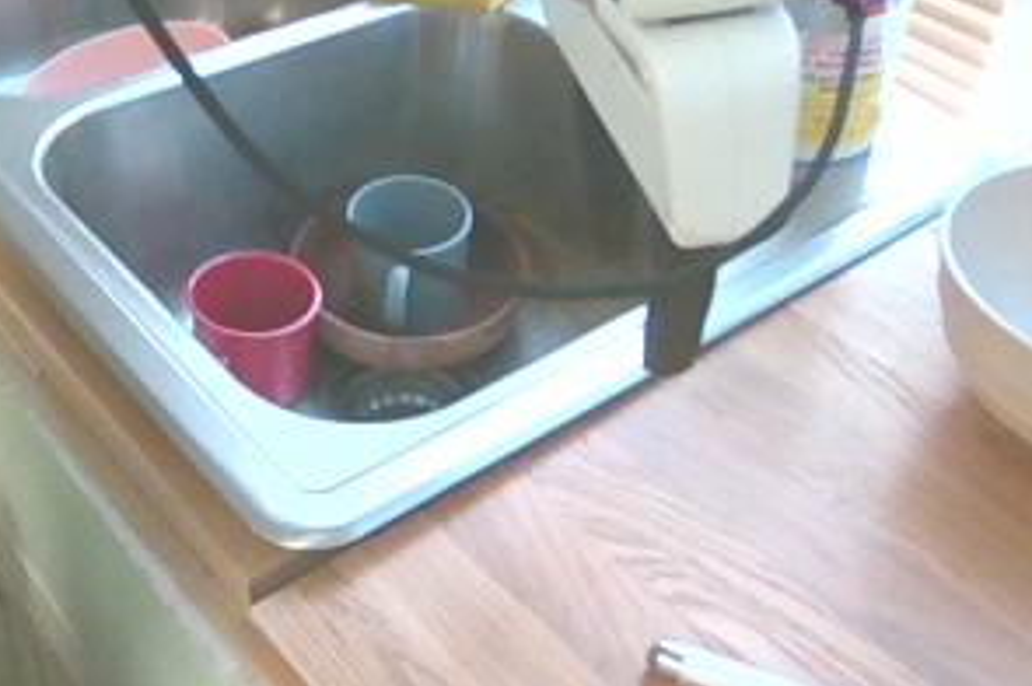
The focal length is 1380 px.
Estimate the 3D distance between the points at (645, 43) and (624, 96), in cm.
6.3
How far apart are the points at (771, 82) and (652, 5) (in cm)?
4.6
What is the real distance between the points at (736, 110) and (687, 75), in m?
0.020
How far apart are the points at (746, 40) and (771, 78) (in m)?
0.014
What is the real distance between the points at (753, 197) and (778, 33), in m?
0.054
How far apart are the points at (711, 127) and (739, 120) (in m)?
0.009
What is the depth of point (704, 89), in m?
0.427
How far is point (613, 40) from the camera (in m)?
0.497
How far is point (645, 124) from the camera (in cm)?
47.3
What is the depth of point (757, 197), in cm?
44.6
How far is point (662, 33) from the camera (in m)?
0.427
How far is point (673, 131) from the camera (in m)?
0.433
